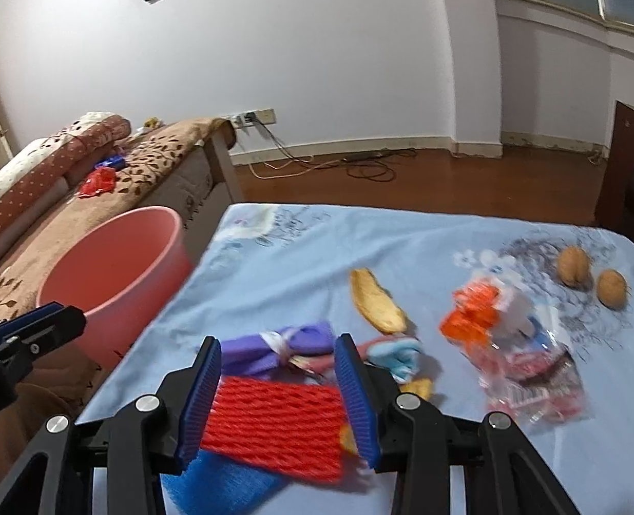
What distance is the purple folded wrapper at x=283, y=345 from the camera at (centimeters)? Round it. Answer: 21 cm.
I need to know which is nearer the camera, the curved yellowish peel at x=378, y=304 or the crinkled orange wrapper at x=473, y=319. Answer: The crinkled orange wrapper.
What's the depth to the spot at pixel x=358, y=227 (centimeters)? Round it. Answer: 33 cm.
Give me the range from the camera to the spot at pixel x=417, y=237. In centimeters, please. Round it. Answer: 31 cm.
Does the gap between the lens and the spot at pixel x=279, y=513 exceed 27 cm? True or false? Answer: False.
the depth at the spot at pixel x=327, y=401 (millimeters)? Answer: 177 mm.
